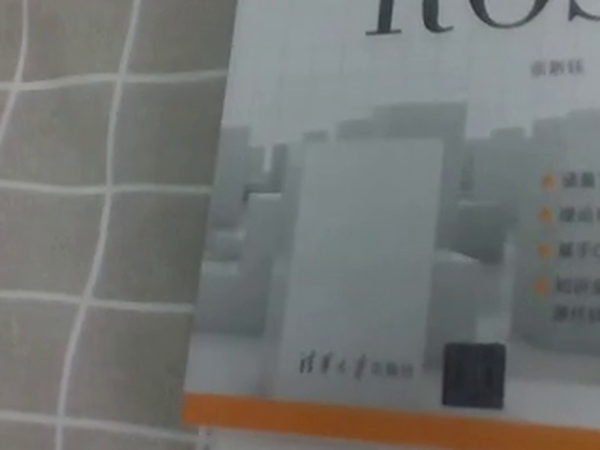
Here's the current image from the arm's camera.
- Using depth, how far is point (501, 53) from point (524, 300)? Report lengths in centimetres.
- approx 6.4 cm
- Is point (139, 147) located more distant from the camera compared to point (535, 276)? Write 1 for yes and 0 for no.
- 1
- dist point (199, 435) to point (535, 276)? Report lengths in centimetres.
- Around 12.1 cm, point to point.
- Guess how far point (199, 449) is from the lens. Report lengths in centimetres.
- Depth: 33.6 cm.
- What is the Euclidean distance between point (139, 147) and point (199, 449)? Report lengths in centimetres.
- Around 10.3 cm, point to point.
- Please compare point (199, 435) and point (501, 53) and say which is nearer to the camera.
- Going with point (501, 53).
